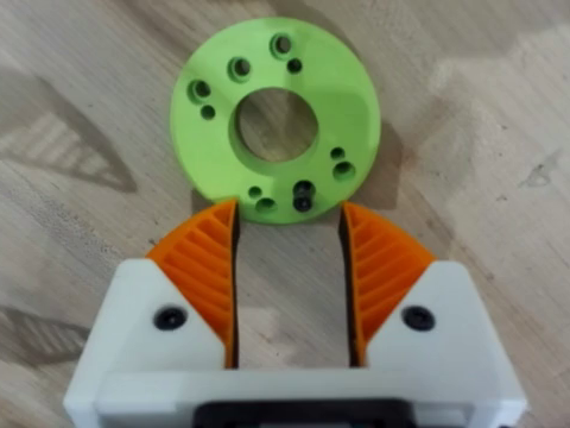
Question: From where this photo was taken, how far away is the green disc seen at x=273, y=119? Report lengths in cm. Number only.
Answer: 19.6

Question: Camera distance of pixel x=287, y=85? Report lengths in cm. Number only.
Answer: 18.5

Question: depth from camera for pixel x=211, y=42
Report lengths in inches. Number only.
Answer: 7.1

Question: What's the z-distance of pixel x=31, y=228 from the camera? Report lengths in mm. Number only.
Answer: 229

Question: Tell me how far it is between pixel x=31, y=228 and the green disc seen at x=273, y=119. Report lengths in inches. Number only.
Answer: 5.6

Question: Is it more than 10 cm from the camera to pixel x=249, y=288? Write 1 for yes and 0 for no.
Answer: 1

